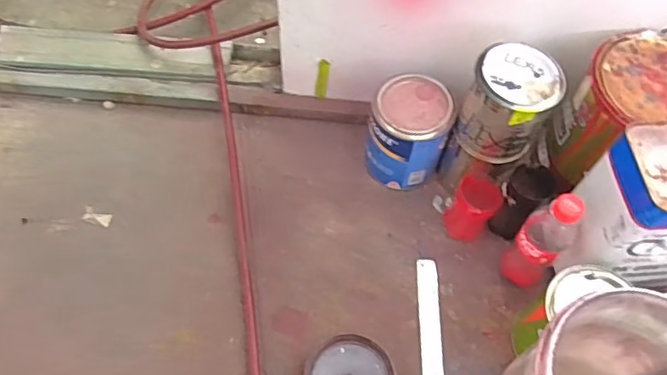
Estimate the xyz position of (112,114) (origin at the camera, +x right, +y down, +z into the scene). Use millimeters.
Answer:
(-337, -111, 843)

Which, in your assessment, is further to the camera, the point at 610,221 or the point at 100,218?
the point at 100,218

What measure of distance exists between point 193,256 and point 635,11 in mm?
640

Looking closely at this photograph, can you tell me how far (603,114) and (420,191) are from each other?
262 millimetres

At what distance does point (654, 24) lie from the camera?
68.9 cm

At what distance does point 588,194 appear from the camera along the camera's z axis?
2.075 ft

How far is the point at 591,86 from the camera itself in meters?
0.66

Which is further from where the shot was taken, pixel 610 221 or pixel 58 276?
pixel 58 276

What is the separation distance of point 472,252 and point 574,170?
169 mm

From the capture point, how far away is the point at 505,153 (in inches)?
27.08

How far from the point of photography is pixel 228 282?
72.7 centimetres

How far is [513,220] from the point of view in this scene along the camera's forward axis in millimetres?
724

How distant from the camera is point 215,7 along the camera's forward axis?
947mm

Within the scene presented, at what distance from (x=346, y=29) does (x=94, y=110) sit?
41.2cm

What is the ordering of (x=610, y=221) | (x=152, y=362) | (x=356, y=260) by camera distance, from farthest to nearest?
(x=356, y=260) → (x=152, y=362) → (x=610, y=221)

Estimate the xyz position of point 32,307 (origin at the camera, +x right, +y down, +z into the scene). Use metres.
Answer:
(-0.383, 0.153, 0.703)

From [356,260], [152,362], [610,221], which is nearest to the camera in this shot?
[610,221]

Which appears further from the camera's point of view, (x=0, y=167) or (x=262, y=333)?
(x=0, y=167)

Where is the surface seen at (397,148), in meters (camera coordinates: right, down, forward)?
(0.082, -0.050, 0.711)

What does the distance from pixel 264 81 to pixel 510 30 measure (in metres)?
0.38

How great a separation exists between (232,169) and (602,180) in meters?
0.47

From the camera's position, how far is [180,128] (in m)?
0.83

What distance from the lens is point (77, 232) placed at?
2.449ft
